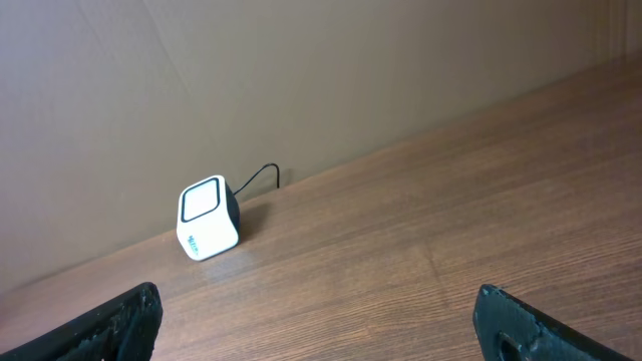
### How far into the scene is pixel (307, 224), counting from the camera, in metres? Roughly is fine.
0.49 m

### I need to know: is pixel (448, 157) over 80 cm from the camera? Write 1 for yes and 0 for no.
0

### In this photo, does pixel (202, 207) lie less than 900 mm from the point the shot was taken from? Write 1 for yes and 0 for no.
1

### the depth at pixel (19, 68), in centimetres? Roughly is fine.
57 cm

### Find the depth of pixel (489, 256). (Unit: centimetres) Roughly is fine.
31 cm

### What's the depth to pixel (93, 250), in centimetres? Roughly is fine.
73 cm

